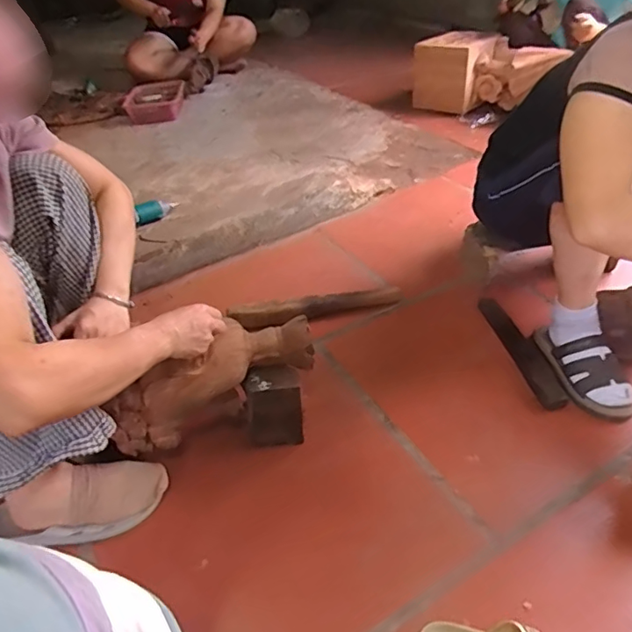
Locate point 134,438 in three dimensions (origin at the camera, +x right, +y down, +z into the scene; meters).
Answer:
(-0.271, 0.183, 0.768)

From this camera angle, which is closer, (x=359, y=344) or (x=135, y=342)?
(x=135, y=342)

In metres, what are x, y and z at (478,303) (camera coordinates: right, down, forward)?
(0.361, -0.029, 1.139)

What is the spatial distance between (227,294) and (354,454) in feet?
1.732

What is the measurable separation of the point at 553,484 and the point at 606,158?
48.8cm

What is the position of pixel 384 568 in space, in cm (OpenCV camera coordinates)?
(9.7, 35.4, 72.8)

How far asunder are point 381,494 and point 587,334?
482 millimetres

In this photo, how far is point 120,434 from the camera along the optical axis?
75.4 cm

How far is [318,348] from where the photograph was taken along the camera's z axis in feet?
3.472

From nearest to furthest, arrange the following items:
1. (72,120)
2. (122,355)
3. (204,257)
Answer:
(122,355)
(204,257)
(72,120)

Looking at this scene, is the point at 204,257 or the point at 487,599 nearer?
the point at 487,599

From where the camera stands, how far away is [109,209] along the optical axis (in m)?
0.827

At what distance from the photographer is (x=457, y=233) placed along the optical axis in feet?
4.503

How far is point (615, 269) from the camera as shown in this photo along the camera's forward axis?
4.079 ft

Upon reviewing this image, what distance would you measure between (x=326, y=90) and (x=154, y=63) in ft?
2.651

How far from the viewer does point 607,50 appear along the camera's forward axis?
0.721m

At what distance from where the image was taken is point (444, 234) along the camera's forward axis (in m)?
1.353

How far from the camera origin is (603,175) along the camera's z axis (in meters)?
0.661

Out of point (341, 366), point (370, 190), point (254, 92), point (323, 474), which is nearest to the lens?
point (323, 474)

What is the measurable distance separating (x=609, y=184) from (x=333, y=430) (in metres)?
0.561

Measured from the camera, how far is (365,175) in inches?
64.32

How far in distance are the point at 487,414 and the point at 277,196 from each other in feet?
2.680

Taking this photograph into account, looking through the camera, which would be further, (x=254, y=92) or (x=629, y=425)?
(x=254, y=92)
